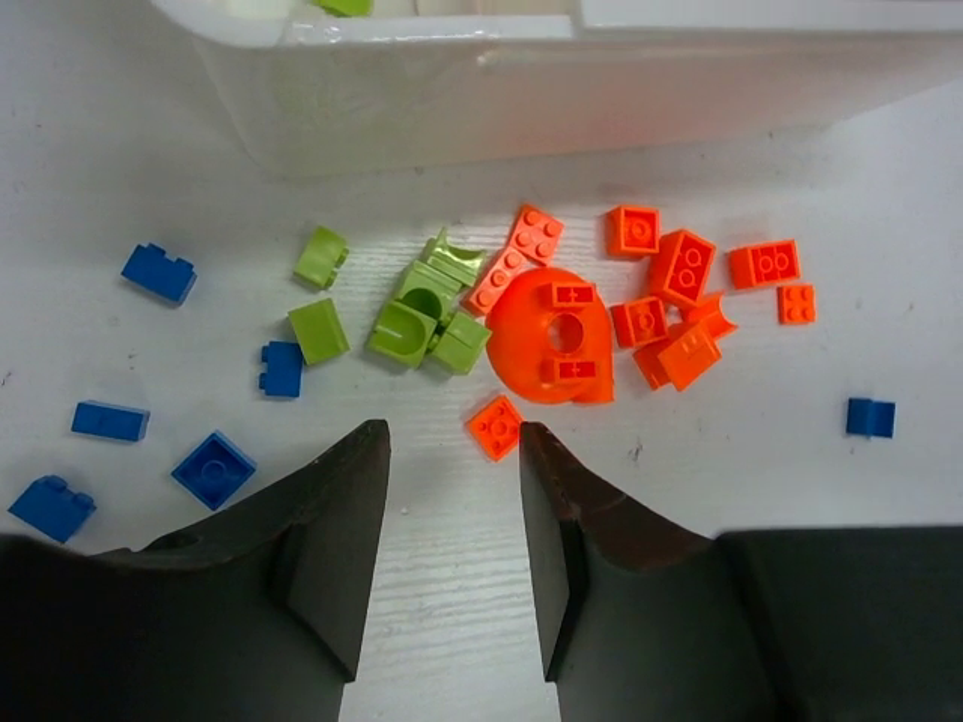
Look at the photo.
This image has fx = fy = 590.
Which way would a fan aimed from the small orange brick located at (798, 300) at the green brick located at (316, 322) push the air, right or left as seen by the camera? -> left
Which way should a virtual pan shift the view, right or left, so that the small blue brick located at (215, 470) drifts toward the edge? -> right
Would it be wrong to deny that the small orange brick located at (798, 300) is to the right of the small blue brick located at (215, 470), from the camera's perspective? -> yes
Would a camera move just long enough to touch the green brick located at (316, 322) be too short to touch the small orange brick located at (798, 300)? -> yes
Which way should the camera pan to push the green brick located at (316, 322) further from the centre of the view, left or right? -> right
If you spun the picture half a turn, which of the small blue brick located at (215, 470) or the green brick located at (316, 322) would sit higher in the frame? -> the small blue brick
